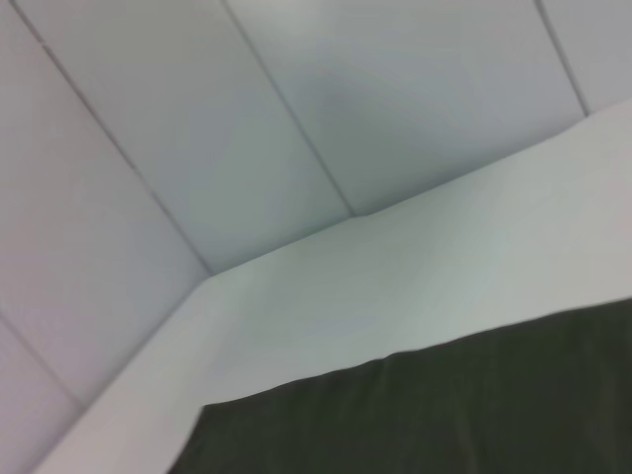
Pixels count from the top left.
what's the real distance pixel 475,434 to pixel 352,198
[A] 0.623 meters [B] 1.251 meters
A
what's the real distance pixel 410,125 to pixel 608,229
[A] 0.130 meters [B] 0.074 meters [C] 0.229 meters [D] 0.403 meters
D
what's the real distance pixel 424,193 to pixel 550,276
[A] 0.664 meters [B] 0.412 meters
B
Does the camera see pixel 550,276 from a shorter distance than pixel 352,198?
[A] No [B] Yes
B
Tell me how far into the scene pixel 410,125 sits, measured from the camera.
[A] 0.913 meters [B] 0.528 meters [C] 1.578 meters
A
